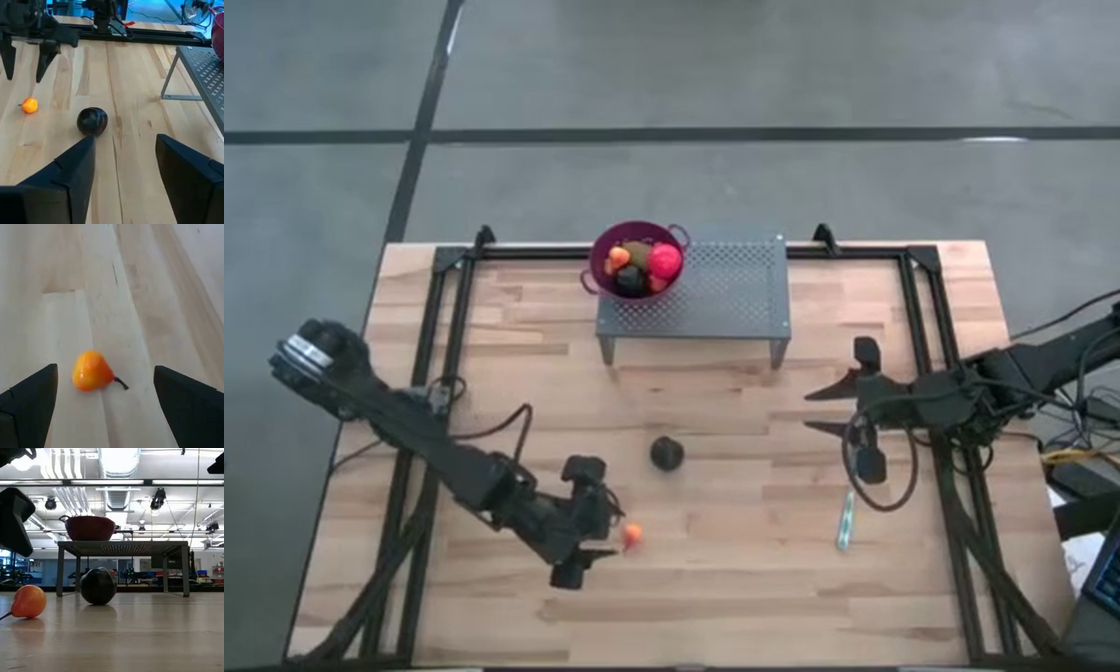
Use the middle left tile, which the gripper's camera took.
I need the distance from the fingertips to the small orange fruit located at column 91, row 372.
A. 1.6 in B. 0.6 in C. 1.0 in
A.

